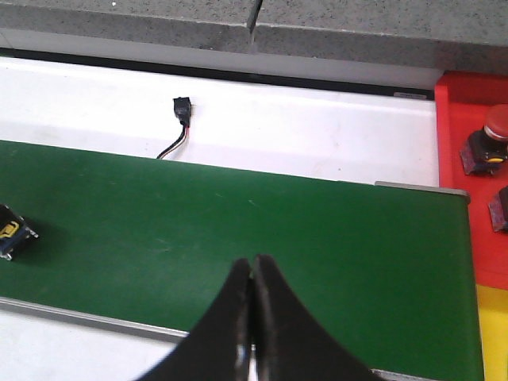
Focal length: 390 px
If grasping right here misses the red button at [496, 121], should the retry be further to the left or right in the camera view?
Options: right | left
right
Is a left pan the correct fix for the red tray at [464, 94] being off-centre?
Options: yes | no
no
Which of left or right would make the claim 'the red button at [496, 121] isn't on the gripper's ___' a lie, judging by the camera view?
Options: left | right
right
